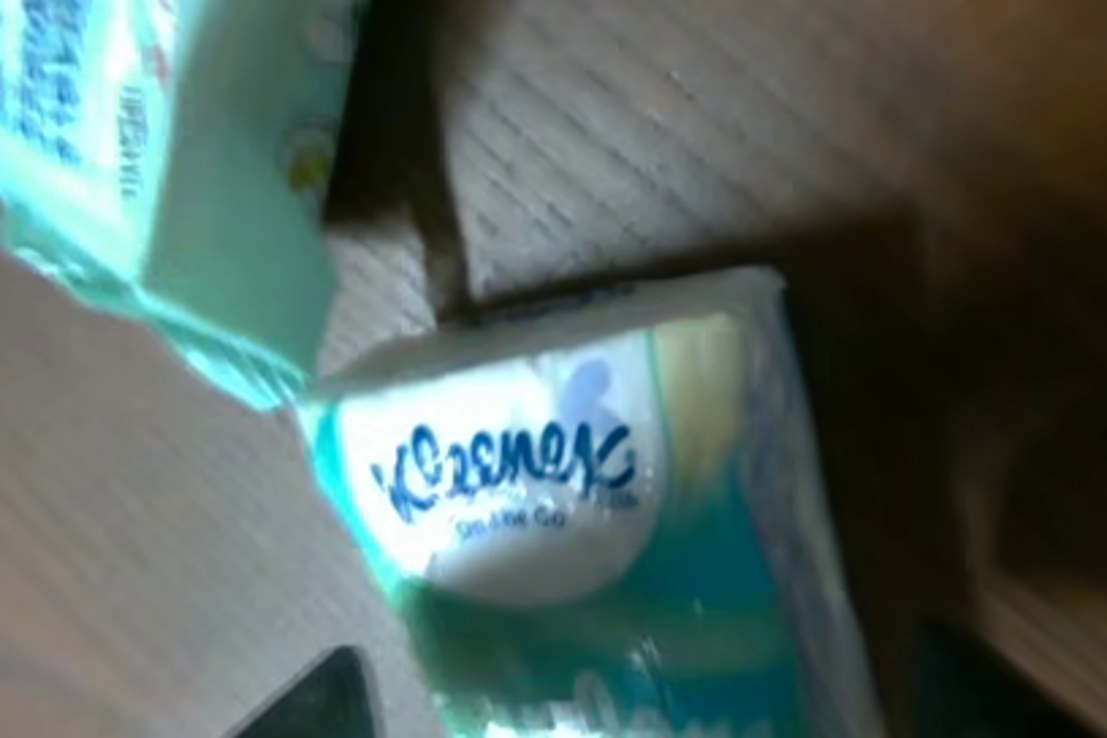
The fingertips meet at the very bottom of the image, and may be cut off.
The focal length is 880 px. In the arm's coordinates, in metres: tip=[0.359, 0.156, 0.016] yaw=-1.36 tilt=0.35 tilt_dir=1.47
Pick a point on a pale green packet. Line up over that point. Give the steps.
Pale green packet: pixel (126, 88)
Spot straight below the gripper: (608, 704)
Error right in the picture ≈ -0.049 m
Error up in the picture ≈ 0.063 m
Picture right, in the arm's axes = (cos(yaw), sin(yaw)) = (cos(-1.36), sin(-1.36)) = (0.209, -0.978)
Picture up, in the arm's axes = (-sin(yaw), cos(yaw)) = (0.978, 0.209)
Move = error right × picture right + error up × picture up = -0.049 × (0.209, -0.978) + 0.063 × (0.978, 0.209) = (0.051, 0.061) m
New position = tip + move = (0.359, 0.156) + (0.051, 0.061) = (0.410, 0.217) m
Length of the move = √(0.051² + 0.061²) = 0.080 m
Lined up to begin with (within 0.02 m)? 0.080 ≥ 0.02, so no
